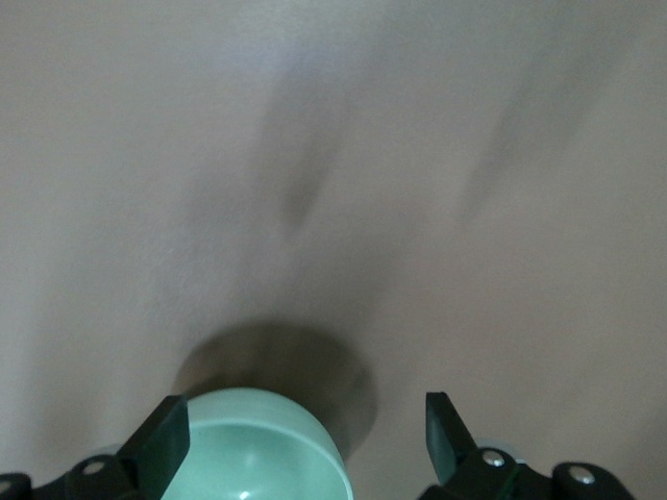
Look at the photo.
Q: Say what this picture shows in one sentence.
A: A pale mint-green bowl sits on a plain light grey surface, partly cut off by the bottom edge, with a black gripper finger on either side.
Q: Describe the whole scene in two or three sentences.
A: Most of the view is a plain, light greyish surface with soft, blurry shadows across it. At the bottom, a rounded mint-green bowl is partly in view and casts a darker shadow behind it. Two black gripper fingers reach in from the lower left and lower right.
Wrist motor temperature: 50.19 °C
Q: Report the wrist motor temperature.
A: 50.19 °C
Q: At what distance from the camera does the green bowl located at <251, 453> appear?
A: 25.6 centimetres
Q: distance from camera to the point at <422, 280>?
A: 24.1 centimetres
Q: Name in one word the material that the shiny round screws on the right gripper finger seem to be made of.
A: Metal
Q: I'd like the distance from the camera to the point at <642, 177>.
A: 22.7 centimetres
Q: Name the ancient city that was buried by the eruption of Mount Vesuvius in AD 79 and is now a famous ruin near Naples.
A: The city was Pompeii.
